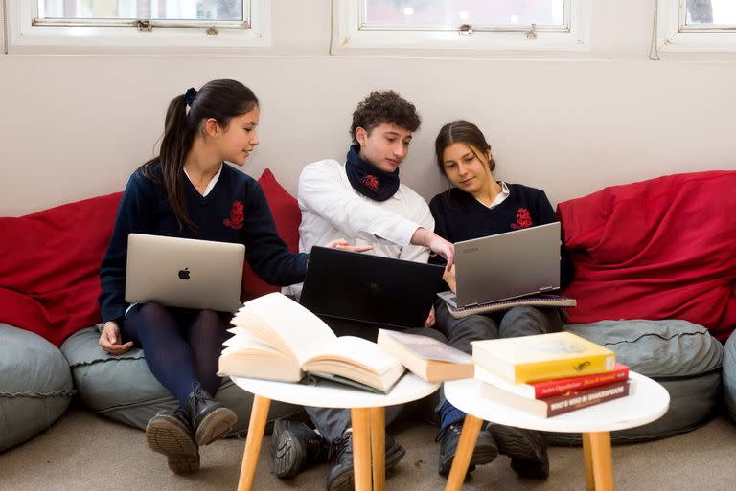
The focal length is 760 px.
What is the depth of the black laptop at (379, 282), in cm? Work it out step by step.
Endpoints: (304, 279), (435, 300)
Physical span ≈ 32.3 cm
Span in the image = sqrt((435 - 304)^2 + (300 - 279)^2) = 133 px
Distance = focal length * physical span / span in the image = 760 * 32.3 / 133 = 184.6 cm
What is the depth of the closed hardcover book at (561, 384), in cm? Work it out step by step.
Endpoints: (477, 379), (628, 375)
Physical span ≈ 25.8 cm
Span in the image = sqrt((628 - 477)^2 + (379 - 375)^2) = 151 px
Distance = focal length * physical span / span in the image = 760 * 25.8 / 151 = 129.9 cm
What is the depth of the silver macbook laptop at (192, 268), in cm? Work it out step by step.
Endpoints: (126, 268), (242, 277)
Physical span ≈ 30.4 cm
Span in the image = sqrt((242 - 126)^2 + (277 - 268)^2) = 116 px
Distance = focal length * physical span / span in the image = 760 * 30.4 / 116 = 199.2 cm
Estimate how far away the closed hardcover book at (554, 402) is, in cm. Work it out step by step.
Endpoints: (482, 396), (630, 393)
Physical span ≈ 25.1 cm
Span in the image = sqrt((630 - 482)^2 + (396 - 393)^2) = 148 px
Distance = focal length * physical span / span in the image = 760 * 25.1 / 148 = 128.9 cm
